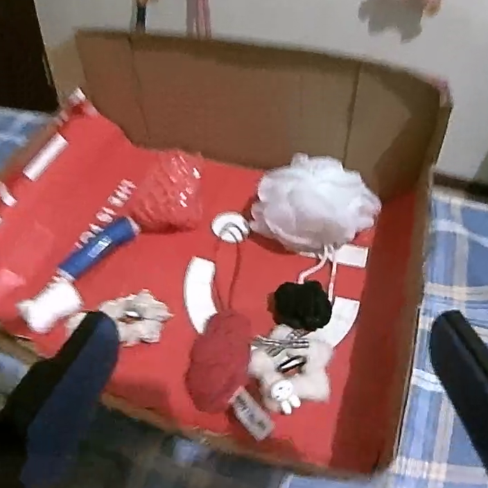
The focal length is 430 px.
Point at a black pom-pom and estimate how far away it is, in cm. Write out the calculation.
Pixel: (303, 305)
Edge pixels: (274, 310), (330, 303)
Span in the image = sqrt((330 - 274)^2 + (310 - 303)^2) = 56 px
Actual span: about 4.1 cm
Distance = focal length * actual span / span in the image = 430 * 4.1 / 56 = 31.5 cm
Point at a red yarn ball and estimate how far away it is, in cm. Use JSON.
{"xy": [215, 373], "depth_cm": 24.5}
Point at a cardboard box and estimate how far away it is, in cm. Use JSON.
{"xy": [242, 105], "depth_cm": 37.6}
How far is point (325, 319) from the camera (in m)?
0.289
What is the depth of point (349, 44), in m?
1.216
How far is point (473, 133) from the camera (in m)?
1.287
